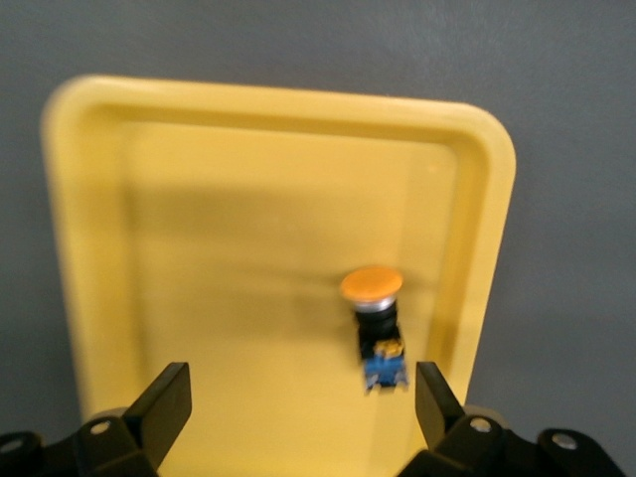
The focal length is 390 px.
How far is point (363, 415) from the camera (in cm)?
30.0
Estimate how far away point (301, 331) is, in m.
0.280
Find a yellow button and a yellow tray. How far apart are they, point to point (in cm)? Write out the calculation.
Yellow button: pixel (370, 283), depth: about 24.1 cm
Yellow tray: pixel (217, 208), depth: about 25.5 cm
Gap across the image: about 11.1 cm
Depth gap = 25.5 - 24.1 = 1.4 cm
Straight-line distance = sqrt(gap across the image^2 + depth gap^2) = sqrt(11.1^2 + 1.4^2) = 11.2 cm
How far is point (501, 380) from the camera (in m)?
0.286
